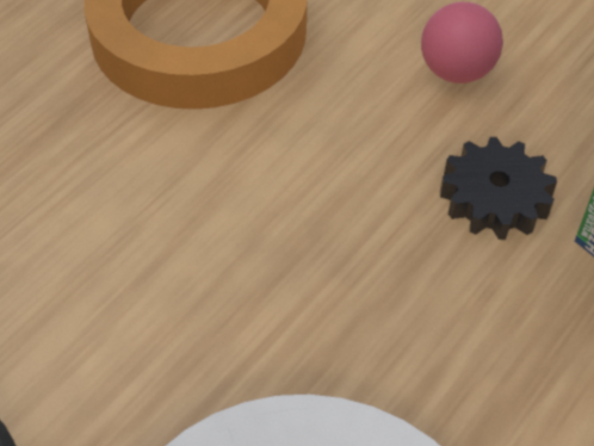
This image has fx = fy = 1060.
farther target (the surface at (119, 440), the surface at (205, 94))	surface at (205, 94)
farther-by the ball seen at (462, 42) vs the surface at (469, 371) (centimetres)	6.8
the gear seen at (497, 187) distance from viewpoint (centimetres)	48.0
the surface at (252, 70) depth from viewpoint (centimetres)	51.4
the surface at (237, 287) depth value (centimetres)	46.0
